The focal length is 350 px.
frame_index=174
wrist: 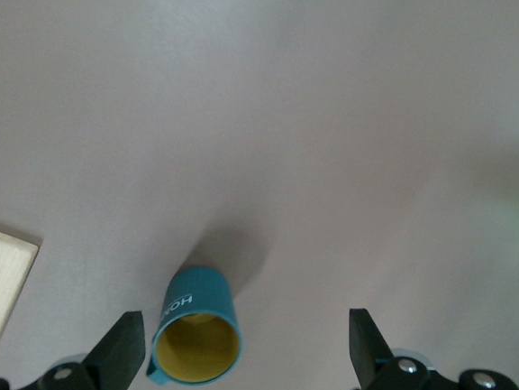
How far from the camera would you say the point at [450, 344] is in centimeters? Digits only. 49
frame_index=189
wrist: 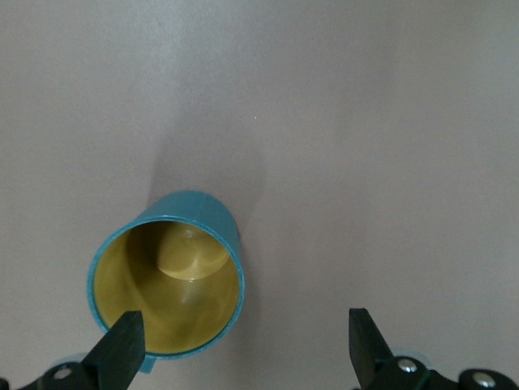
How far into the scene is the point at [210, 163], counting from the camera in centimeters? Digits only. 26
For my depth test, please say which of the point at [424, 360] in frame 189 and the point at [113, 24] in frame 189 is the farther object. point at [424, 360] in frame 189
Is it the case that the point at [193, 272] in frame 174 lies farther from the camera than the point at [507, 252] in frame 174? No.
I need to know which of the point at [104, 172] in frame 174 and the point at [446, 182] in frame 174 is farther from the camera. point at [446, 182] in frame 174
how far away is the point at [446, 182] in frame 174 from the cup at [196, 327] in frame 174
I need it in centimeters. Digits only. 35
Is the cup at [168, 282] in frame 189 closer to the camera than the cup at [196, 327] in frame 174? Yes.
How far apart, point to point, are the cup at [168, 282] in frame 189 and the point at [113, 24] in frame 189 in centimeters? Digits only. 19
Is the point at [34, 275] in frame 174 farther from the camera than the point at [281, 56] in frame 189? Yes.
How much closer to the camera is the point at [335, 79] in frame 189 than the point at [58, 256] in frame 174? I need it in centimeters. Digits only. 12
